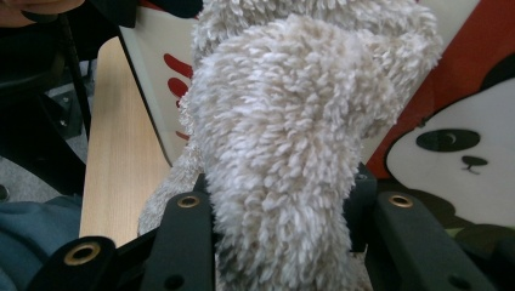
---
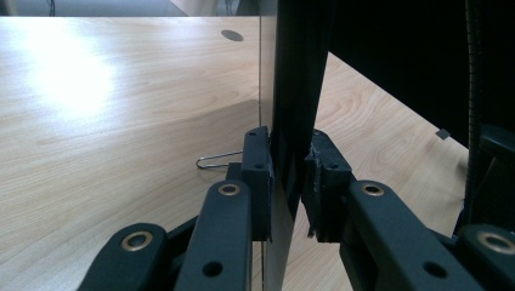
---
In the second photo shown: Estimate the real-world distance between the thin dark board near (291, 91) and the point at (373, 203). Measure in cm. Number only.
3.8

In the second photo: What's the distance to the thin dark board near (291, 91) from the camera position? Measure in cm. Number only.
7.8

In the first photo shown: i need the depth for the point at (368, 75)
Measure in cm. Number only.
7.3

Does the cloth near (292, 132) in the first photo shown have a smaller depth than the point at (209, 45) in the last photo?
Yep

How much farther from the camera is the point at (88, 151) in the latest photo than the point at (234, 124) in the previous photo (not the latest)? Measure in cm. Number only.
18.2

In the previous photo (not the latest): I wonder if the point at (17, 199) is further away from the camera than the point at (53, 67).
Yep

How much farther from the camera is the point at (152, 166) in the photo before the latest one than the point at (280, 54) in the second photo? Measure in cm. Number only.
19.0

